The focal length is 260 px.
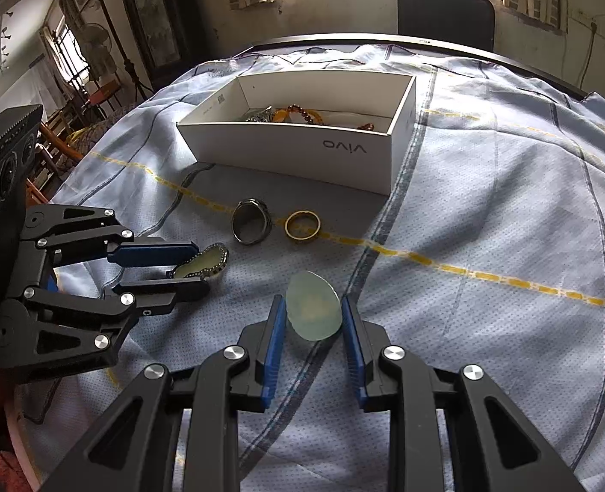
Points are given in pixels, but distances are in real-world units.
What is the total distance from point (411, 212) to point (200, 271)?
0.431ft

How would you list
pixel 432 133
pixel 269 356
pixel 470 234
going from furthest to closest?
pixel 432 133
pixel 470 234
pixel 269 356

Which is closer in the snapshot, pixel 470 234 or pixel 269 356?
pixel 269 356

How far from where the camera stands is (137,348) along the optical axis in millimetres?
133

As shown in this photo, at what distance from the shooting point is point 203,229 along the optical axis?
17.7 centimetres

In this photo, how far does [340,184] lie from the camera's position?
0.557 ft

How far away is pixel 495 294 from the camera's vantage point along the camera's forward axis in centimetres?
10.7

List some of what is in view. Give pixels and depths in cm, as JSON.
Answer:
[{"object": "pale green stone", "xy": [314, 311], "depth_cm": 12.5}, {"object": "white box", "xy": [297, 151], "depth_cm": 16.2}]

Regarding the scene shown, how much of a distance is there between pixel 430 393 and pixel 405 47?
0.530m

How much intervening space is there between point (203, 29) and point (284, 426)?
181.6cm

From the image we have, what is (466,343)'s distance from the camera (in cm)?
9.9

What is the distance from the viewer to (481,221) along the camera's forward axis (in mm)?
131

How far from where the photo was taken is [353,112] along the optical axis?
216mm

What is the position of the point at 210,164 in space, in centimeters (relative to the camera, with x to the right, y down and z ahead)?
(-8.3, -7.2, 21.8)

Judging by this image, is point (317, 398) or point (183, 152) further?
point (183, 152)

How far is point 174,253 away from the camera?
0.502 feet

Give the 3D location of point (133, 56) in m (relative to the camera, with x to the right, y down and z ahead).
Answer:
(-1.328, -1.439, 1.303)

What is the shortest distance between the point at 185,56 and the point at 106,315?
1707 mm
